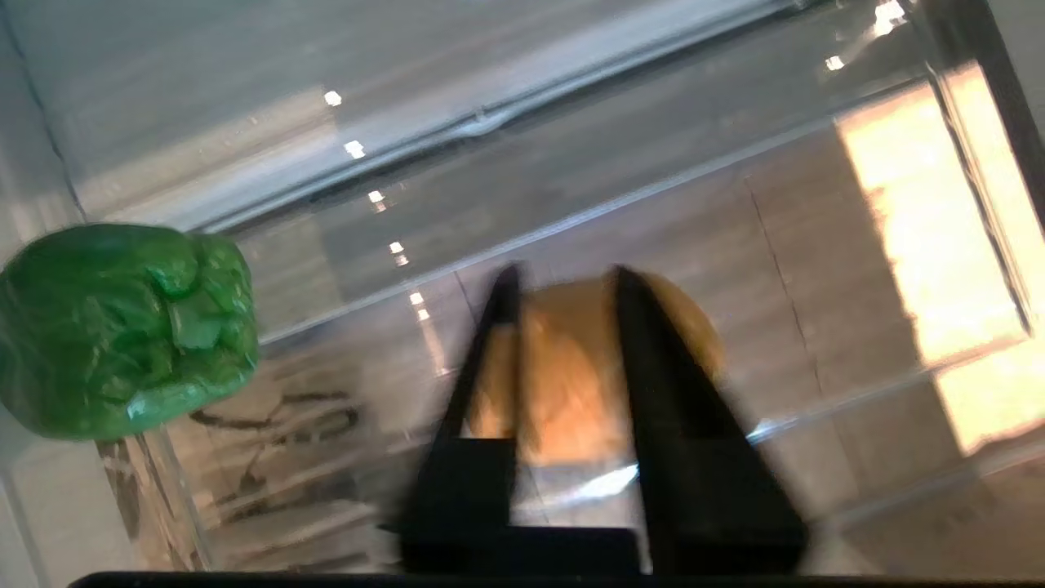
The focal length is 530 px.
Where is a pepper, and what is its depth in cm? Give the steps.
Pixel: (123, 327)
Endpoints: (129, 224), (129, 435)
Size in pixels = 435 - 224 = 211 px
Real size ≈ 6.9 cm
Depth = focal length * real size / size in pixels = 530 * 6.9 / 211 = 17.3 cm
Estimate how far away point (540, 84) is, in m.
0.246
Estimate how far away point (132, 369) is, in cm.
16.6
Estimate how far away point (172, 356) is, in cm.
17.5
